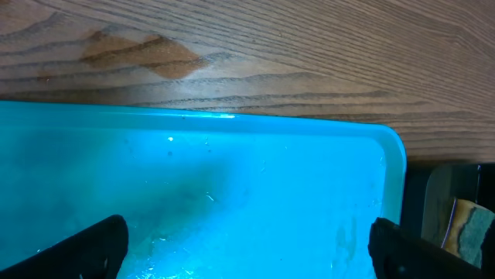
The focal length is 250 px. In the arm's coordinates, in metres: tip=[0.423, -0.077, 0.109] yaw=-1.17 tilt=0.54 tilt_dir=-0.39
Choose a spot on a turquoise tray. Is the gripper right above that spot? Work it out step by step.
Turquoise tray: at (250, 194)
Where the gripper would land: (191, 170)
Offset right in the picture ~ 0.051 m
Offset up in the picture ~ -0.026 m
Picture right, in the arm's axes = (cos(yaw), sin(yaw)) = (cos(-1.17), sin(-1.17)) = (0.390, -0.921)
Picture up, in the arm's axes = (-sin(yaw), cos(yaw)) = (0.921, 0.390)
Move = offset right * picture right + offset up * picture up = 0.051 * (0.390, -0.921) + (-0.026) * (0.921, 0.390) = (-0.004, -0.057) m
New position = tip + move = (0.423, -0.077) + (-0.004, -0.057) = (0.419, -0.134) m
Length of the move = sqrt((-0.004)**2 + (-0.057)**2) = 0.057 m
Lined up (within 0.02 m)? 0.057 >= 0.02, so no
